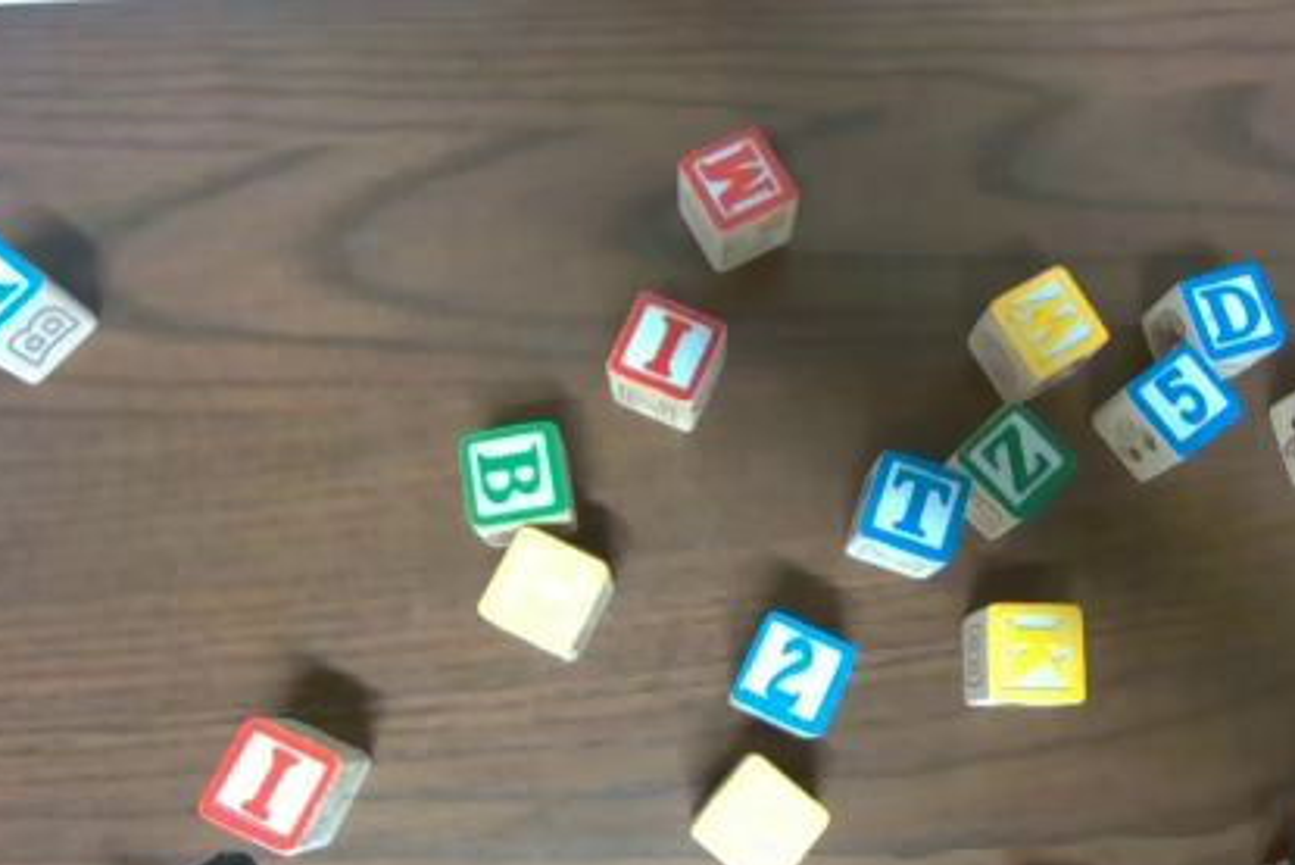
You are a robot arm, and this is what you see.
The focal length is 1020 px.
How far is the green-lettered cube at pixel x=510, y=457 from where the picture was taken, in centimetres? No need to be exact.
31 centimetres.
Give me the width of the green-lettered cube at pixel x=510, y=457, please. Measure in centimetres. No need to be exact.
3 centimetres.
